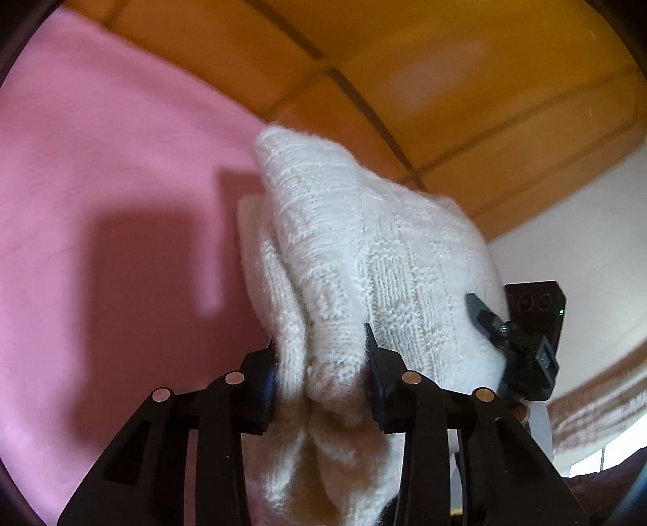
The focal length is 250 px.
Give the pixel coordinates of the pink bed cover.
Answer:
(101, 170)

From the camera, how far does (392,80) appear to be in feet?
1.174

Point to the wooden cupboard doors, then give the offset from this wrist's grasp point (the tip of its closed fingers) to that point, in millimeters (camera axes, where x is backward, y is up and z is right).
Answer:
(445, 81), offset (-231, 422, 257)

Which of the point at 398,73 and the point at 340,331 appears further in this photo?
the point at 398,73

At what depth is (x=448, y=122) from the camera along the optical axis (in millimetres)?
457

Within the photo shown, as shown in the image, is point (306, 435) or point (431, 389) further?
point (306, 435)

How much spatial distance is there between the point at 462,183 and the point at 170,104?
2.538 ft

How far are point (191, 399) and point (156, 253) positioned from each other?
0.386ft

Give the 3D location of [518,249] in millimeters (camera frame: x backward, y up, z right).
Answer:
(-963, 92, 988)

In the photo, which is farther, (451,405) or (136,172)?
(136,172)

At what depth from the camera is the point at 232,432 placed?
5.7 centimetres

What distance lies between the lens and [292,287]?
0.117m

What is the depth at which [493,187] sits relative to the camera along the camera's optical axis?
692mm

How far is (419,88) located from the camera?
0.377 meters

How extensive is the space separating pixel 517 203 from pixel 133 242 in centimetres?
118.5

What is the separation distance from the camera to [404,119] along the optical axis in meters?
0.447

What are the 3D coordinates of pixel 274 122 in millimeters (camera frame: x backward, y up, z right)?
(-408, 274, -89)

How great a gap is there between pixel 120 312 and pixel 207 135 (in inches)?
9.50

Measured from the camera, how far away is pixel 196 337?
0.474 feet

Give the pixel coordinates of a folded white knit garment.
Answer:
(364, 259)
